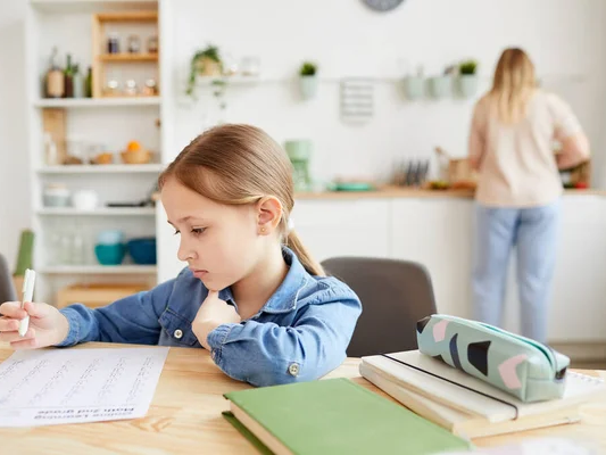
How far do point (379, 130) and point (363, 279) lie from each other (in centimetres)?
255

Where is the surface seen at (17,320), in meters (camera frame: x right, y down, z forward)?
(-0.46, 0.15, 1.03)

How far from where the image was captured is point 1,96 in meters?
4.00

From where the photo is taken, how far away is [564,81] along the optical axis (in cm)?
403

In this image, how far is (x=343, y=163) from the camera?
403cm

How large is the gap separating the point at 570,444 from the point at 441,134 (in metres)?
3.51

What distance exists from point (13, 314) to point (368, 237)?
256cm

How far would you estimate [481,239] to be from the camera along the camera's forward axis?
329 cm

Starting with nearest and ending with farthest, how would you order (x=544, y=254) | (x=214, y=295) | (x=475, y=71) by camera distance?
(x=214, y=295)
(x=544, y=254)
(x=475, y=71)

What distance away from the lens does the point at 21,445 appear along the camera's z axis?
720 millimetres

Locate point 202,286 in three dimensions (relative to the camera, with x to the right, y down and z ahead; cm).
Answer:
(-20, 11, 126)

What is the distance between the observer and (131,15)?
3.75 m

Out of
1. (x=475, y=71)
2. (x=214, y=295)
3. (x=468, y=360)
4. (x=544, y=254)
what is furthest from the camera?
(x=475, y=71)

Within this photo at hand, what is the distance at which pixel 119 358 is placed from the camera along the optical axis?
1.06 meters

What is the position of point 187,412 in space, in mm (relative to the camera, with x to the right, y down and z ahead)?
(-148, 236, 824)

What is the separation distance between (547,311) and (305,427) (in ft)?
9.83

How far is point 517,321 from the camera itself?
3.47 metres

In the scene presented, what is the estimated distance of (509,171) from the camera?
315 cm

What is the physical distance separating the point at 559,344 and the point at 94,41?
10.3 feet

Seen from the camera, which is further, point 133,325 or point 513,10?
point 513,10

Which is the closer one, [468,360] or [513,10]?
[468,360]

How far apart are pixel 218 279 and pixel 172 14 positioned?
10.4 ft
